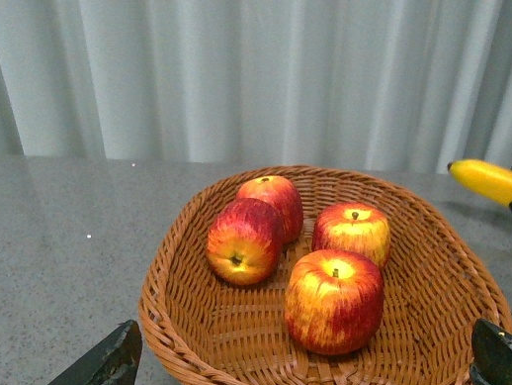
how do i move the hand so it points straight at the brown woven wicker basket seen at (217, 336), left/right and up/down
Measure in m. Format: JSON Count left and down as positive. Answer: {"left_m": 0.043, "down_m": 0.138}
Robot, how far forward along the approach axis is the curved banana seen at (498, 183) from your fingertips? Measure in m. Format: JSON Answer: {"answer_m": 0.338}
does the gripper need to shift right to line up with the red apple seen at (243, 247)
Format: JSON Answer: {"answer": false}
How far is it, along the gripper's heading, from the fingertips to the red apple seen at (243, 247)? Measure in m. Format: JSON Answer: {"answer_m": 0.198}
